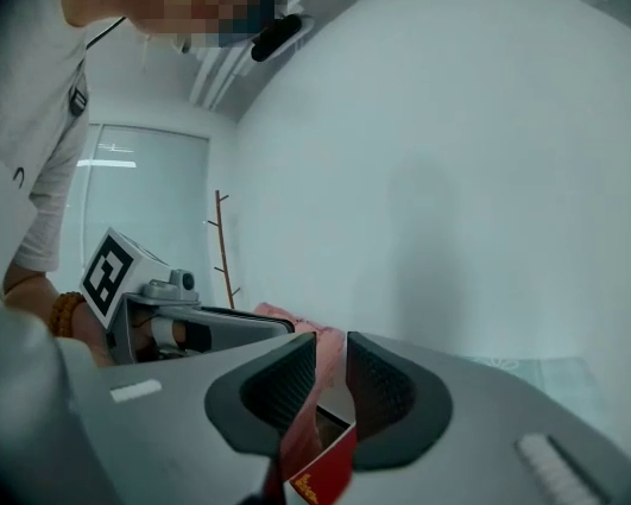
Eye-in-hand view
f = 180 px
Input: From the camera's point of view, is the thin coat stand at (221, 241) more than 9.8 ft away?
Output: No
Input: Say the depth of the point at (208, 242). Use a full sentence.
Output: By my estimate, the point at (208, 242) is 5.2 ft from the camera.
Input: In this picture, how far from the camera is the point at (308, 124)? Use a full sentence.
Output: Measured from the camera, the point at (308, 124) is 2.8 ft away.
